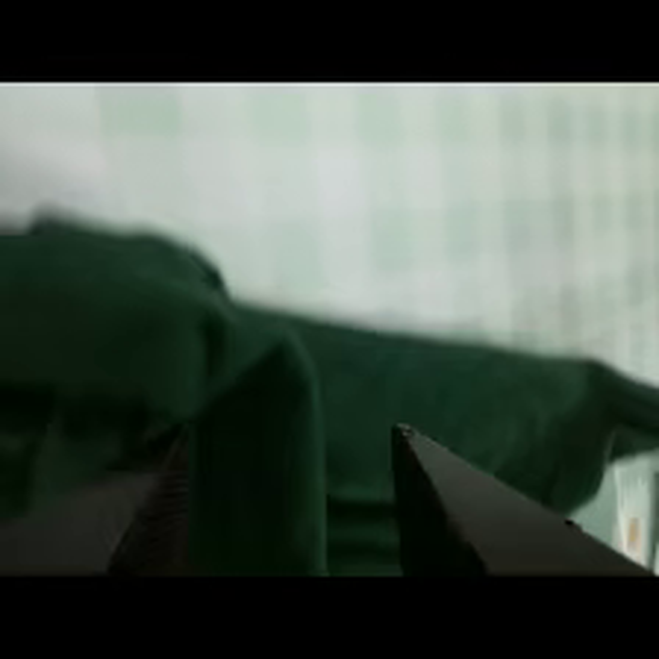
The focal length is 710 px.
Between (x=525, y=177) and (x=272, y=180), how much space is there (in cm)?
25.1

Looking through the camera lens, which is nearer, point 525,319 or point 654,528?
point 525,319

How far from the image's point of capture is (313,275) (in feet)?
1.203

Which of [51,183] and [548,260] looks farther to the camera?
[548,260]

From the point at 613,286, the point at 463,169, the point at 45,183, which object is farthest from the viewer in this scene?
the point at 613,286

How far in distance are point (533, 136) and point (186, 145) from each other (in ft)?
1.040

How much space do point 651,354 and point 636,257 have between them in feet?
0.353

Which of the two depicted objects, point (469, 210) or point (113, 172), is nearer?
point (113, 172)

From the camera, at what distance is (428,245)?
43.6 centimetres

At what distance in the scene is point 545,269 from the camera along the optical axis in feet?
1.784

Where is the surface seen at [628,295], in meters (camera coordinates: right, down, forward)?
(0.301, -0.043, 0.663)

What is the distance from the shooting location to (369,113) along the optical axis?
1.287 ft

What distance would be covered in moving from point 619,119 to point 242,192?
0.450 meters

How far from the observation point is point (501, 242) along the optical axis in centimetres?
49.8

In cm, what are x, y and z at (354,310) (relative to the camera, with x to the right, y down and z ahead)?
(2.6, -1.7, 39.0)

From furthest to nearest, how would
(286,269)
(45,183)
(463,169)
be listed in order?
(463,169)
(286,269)
(45,183)

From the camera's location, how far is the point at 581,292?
590 mm

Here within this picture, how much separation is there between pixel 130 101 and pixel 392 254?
0.181 metres

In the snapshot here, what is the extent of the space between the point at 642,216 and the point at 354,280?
16.75 inches

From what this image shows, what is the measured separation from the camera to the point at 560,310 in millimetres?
564

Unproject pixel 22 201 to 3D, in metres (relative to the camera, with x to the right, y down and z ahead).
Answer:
(-0.104, -0.051, 0.257)

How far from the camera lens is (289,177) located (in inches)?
13.84

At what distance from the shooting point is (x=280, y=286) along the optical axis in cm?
35.1
